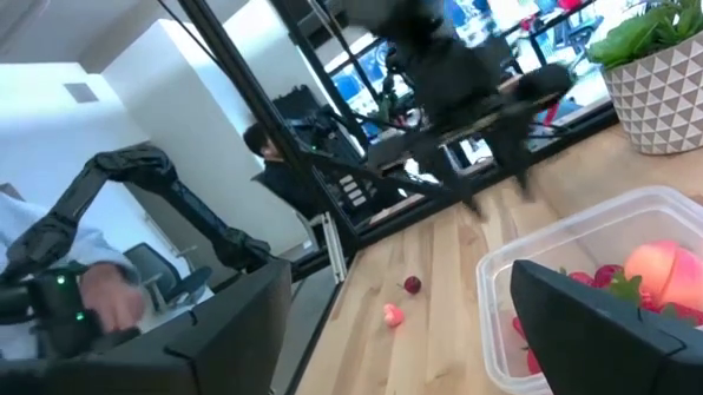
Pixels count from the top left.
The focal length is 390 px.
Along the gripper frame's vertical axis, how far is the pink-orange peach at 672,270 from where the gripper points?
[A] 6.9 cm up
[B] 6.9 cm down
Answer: B
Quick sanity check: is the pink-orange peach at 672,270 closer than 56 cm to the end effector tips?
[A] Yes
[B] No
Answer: A
